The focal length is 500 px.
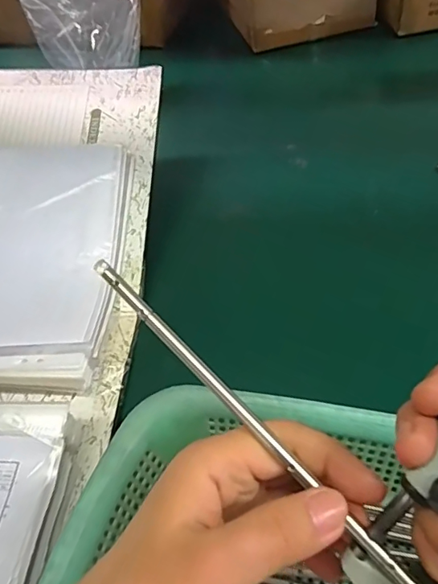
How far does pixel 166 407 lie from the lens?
0.280 meters

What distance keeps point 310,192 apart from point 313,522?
39.4cm

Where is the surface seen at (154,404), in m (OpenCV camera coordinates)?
(-0.035, 0.061, 0.282)

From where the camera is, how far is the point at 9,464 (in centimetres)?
32.8

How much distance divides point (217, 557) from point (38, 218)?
383 mm

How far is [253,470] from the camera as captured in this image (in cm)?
18.9

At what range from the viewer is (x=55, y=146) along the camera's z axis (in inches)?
19.94

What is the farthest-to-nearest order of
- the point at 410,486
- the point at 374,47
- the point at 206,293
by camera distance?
the point at 374,47 > the point at 206,293 > the point at 410,486

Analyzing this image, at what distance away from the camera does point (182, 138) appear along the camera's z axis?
0.563 m

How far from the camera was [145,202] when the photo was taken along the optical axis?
473 millimetres

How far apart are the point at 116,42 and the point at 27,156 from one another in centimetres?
24.1

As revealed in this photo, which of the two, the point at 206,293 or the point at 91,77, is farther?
the point at 91,77

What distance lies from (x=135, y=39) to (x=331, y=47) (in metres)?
0.297

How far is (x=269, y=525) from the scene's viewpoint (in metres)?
0.161

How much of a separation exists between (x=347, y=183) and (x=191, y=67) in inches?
15.05

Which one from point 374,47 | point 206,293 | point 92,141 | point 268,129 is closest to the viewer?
point 206,293

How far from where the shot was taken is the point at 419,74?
0.701m

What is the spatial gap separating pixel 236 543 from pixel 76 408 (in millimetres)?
244

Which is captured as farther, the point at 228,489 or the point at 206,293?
the point at 206,293

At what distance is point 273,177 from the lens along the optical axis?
52.8 centimetres

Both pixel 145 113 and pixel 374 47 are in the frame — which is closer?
pixel 145 113

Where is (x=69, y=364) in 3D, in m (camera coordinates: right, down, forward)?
(-0.108, 0.052, 0.371)

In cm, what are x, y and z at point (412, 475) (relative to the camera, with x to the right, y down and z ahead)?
(6.6, 6.1, 16.8)
